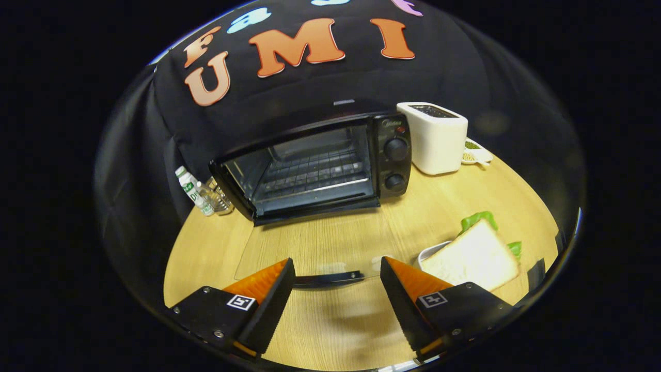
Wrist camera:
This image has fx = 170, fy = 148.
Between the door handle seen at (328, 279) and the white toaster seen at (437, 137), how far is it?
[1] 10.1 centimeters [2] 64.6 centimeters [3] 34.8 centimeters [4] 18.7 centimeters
3
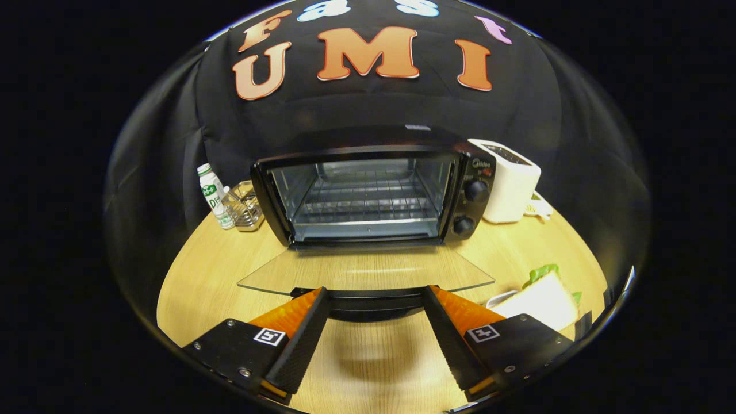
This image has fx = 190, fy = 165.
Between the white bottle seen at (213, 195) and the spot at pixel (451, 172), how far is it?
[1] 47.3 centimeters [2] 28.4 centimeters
1
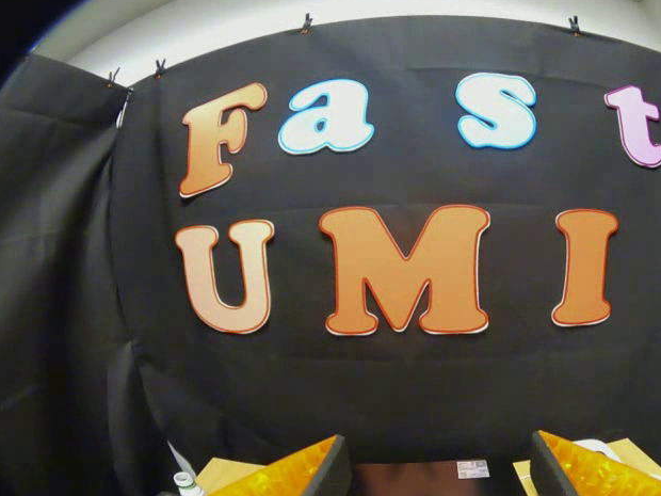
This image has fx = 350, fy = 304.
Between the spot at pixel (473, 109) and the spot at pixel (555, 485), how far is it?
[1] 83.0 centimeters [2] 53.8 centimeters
1
